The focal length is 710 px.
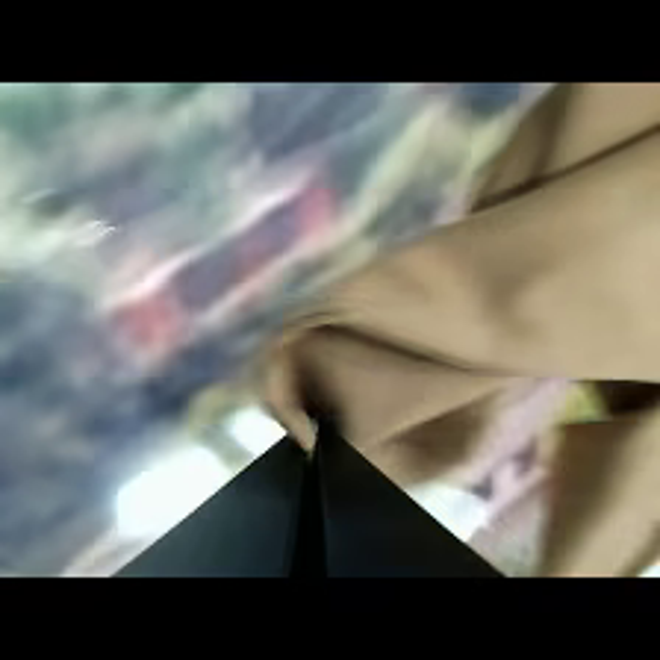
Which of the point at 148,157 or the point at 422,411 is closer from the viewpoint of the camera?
the point at 148,157

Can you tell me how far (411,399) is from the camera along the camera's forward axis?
0.171m

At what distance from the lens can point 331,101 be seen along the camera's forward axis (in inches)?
5.70

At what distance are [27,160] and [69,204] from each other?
0.033 feet

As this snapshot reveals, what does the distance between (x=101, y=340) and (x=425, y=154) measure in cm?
8.6

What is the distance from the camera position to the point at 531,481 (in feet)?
0.905

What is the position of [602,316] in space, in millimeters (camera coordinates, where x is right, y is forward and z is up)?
(77, 185, 6)

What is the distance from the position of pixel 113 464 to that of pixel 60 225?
0.177 feet

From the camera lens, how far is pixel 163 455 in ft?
0.516

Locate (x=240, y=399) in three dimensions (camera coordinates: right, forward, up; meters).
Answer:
(-0.016, 0.164, -0.013)

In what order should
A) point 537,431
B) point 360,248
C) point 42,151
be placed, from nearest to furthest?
point 42,151 → point 360,248 → point 537,431

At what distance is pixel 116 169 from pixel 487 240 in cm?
9.3

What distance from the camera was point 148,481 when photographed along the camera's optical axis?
0.519 ft

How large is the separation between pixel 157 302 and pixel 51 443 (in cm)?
3.5

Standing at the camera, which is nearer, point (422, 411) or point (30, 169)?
point (30, 169)

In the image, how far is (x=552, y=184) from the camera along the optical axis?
0.175m

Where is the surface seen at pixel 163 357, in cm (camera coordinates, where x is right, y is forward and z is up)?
(-3.0, 14.7, -0.3)

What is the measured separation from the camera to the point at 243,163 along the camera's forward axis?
0.139 m

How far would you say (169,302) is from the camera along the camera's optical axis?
5.58 inches

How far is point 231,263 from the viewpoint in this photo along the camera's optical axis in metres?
0.147

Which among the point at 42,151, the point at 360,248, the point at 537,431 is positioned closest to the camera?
the point at 42,151

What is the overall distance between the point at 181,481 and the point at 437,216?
0.090 metres
